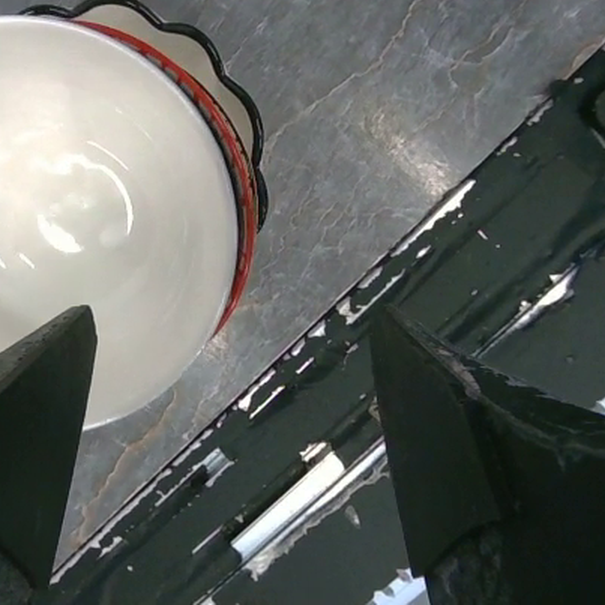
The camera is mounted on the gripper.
The axial distance from the jaws to the white bowl at column 17, row 173 is 54 millimetres.
Compared with the jaws, the white bowl at column 17, row 173 is off to the left.
